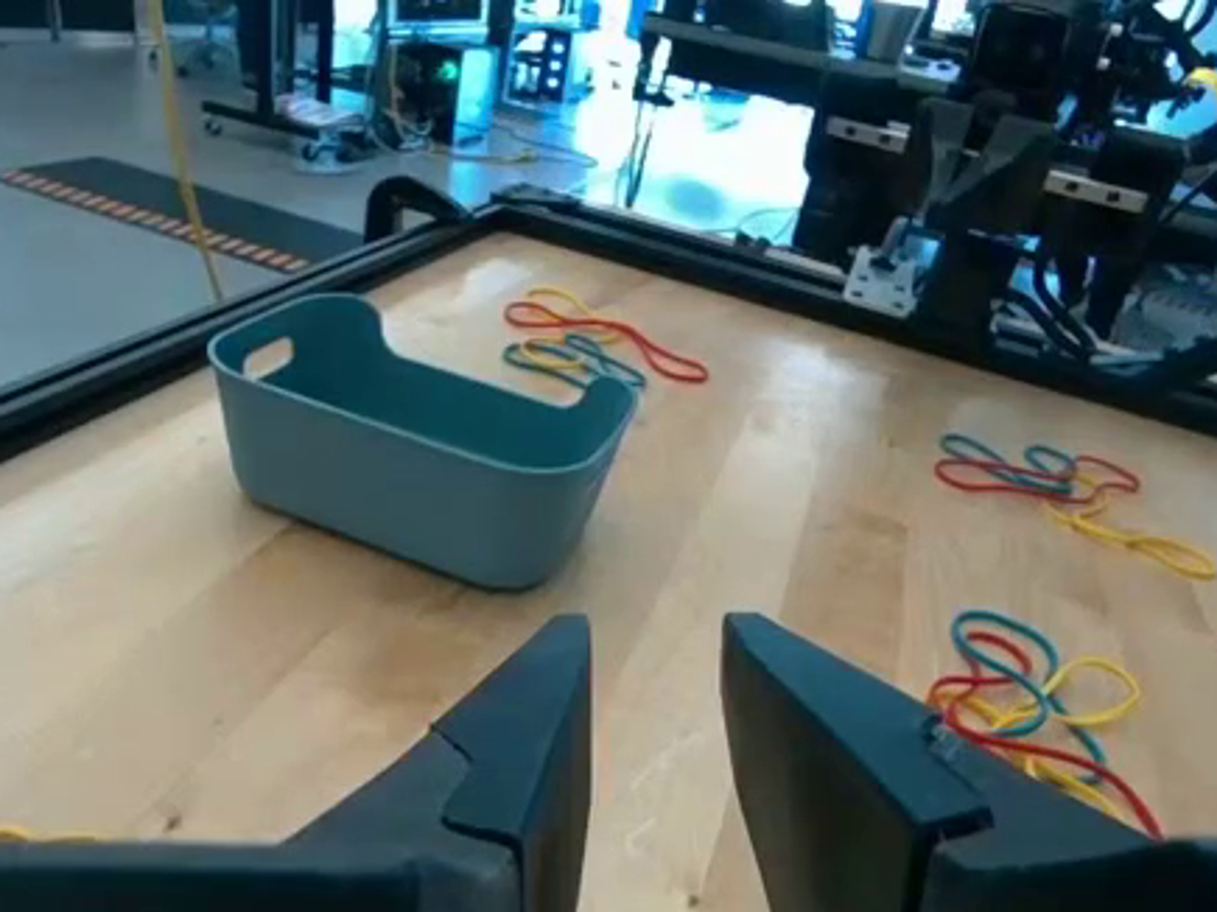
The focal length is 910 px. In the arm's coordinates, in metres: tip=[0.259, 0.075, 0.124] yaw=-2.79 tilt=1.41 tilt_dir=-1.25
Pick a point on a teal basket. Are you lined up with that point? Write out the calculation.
Teal basket: pixel (418, 460)
Going straight down, the gripper lands: below the image
Gap right in the image ≈ -0.050 m
Gap up in the image ≈ 0.191 m
Image right, in the arm's axes = (cos(yaw), sin(yaw)) = (cos(-2.79), sin(-2.79)) = (-0.939, -0.344)
Image up, in the arm's axes = (-sin(yaw), cos(yaw)) = (0.344, -0.939)
Move = gap right × image right + gap up × image up = -0.050 × (-0.939, -0.344) + 0.191 × (0.344, -0.939) = (0.113, -0.162) m
Target = tip + move = (0.259, 0.075) + (0.113, -0.162) = (0.372, -0.087) m
Length of the move = √(0.113² + (-0.162)²) = 0.198 m
Lined up (within 0.02 m)? 0.198 ≥ 0.02, so no
